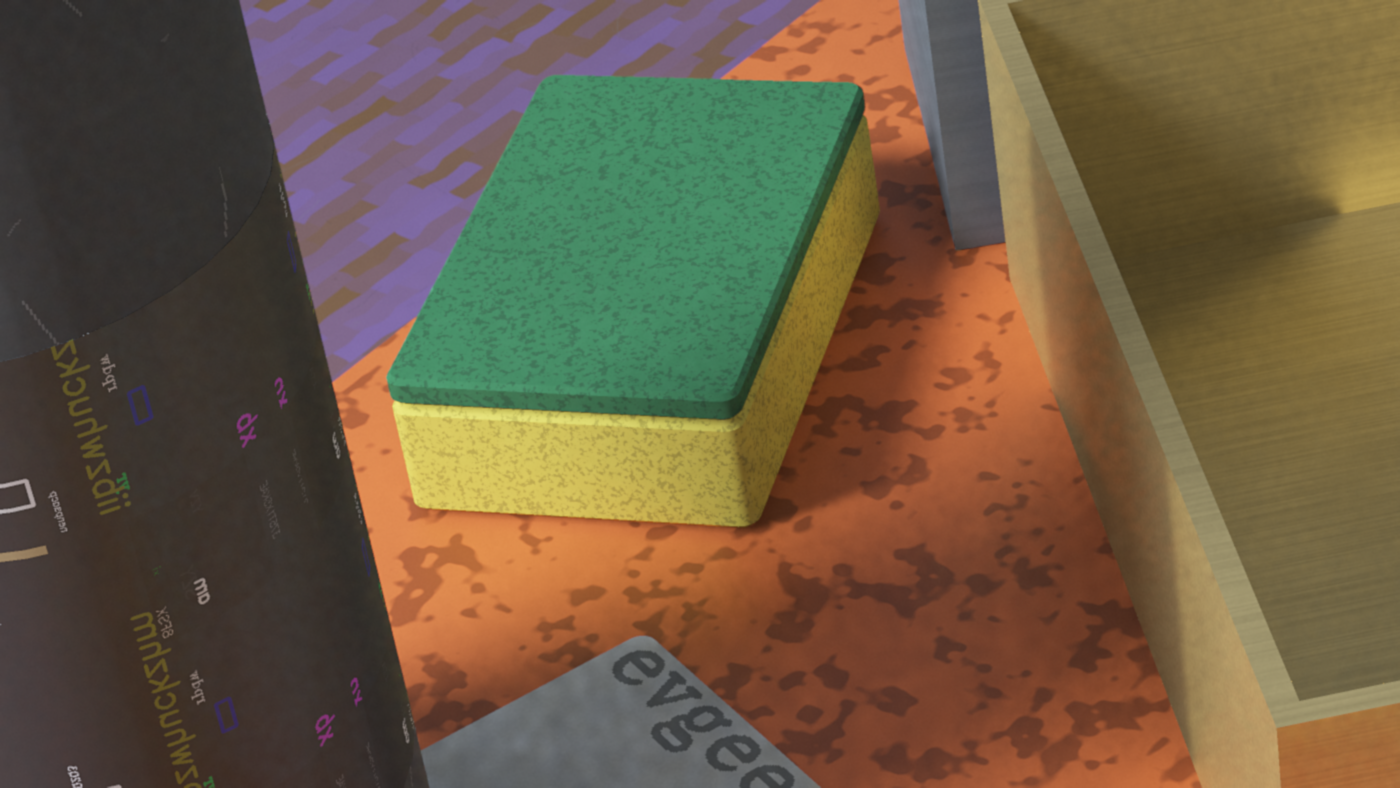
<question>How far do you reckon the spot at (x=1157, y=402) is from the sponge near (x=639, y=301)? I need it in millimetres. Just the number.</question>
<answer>137</answer>
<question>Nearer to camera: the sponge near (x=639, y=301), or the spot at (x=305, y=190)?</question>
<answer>sponge near (x=639, y=301)</answer>
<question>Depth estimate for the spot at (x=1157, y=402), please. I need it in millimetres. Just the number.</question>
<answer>658</answer>
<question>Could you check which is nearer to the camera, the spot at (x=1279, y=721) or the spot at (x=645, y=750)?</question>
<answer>spot at (x=1279, y=721)</answer>
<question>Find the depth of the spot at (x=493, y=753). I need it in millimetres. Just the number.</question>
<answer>712</answer>
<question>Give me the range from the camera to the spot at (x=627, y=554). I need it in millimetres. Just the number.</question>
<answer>753</answer>
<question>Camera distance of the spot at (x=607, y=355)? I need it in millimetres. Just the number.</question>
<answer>749</answer>
